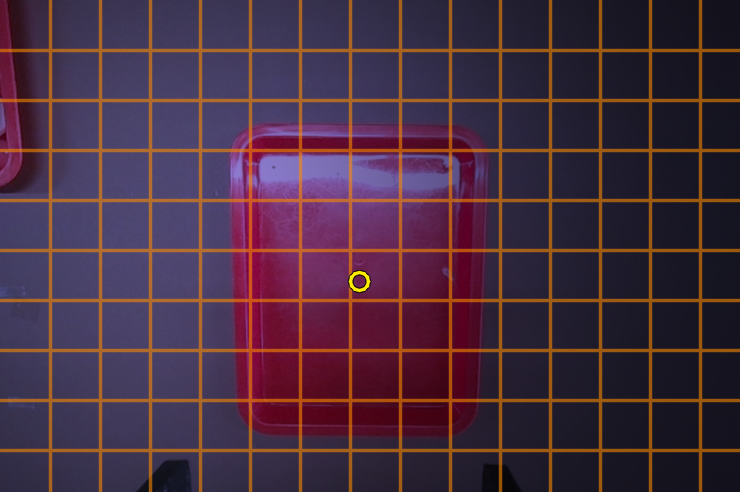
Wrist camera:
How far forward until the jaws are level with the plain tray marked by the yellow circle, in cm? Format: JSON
{"estimate_cm": 39.4}
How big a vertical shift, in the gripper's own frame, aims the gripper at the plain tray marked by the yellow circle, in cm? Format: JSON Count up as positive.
{"up_cm": 2.9}
